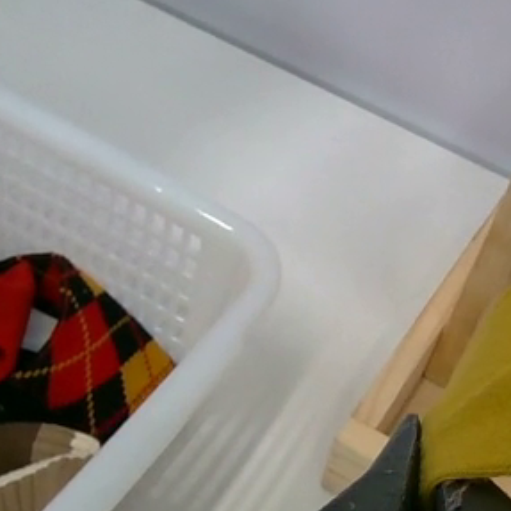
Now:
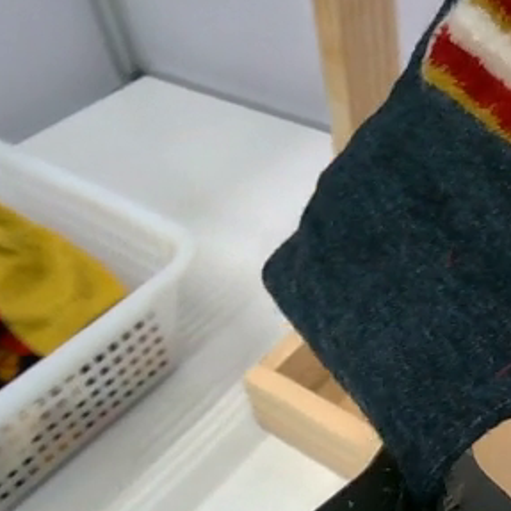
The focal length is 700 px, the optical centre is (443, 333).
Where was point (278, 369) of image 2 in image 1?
[378, 426]
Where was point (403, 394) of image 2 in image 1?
moved
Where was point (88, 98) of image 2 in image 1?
out of view
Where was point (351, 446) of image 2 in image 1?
out of view
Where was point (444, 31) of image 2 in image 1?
moved
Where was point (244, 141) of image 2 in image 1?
[188, 68]
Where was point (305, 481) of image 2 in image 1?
out of view
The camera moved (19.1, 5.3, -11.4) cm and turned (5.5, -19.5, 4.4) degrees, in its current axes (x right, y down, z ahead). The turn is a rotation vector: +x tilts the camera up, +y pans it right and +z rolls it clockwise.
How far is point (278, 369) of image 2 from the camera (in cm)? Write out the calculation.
Same point in image 1: (378, 426)
Lens distortion: small
Corrected for the turn = (378, 426) rotated by (-5.5, 19.5, -4.4) degrees = (632, 495)
Shift in x = 632 - 278 = 354 px
Pixels from centre = 632 - 443 = 189 px
Depth = (focal length · move right - pixels from centre · move ahead) / shift = (700 · 19.1 - 189 · (-11.4)) / 354 = (13370 - (-2154.6)) / 354 = 15524.6 / 354 = 43.9 cm
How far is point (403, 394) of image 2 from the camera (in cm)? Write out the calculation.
Same point in image 1: it moved, so can't triangulate
Depth ≈ 11.0 cm
